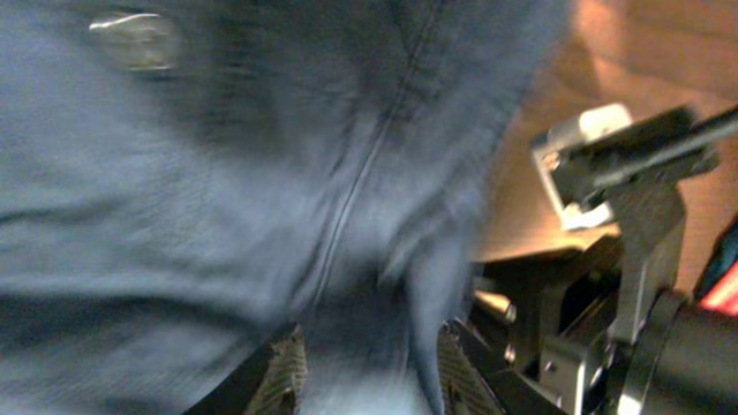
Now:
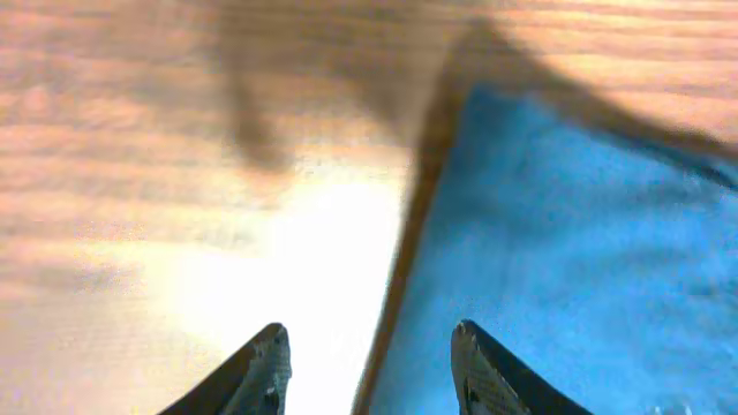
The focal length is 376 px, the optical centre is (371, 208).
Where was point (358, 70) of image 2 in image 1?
out of view
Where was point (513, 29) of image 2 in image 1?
out of view
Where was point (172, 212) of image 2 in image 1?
out of view
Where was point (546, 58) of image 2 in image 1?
out of view
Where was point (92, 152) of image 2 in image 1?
out of view
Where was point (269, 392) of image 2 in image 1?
on the gripper
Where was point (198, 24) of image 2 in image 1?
out of view
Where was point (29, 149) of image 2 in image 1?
out of view
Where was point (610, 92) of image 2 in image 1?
out of view
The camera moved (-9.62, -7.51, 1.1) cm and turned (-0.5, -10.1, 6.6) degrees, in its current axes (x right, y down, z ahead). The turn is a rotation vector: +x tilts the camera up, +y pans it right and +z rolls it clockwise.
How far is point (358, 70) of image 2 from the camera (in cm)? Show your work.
Match in image 1: out of view, so can't triangulate
Depth by eye ≈ 12.4 cm
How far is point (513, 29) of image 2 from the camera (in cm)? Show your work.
Match in image 1: out of view, so can't triangulate
Depth by eye ≈ 12.7 cm
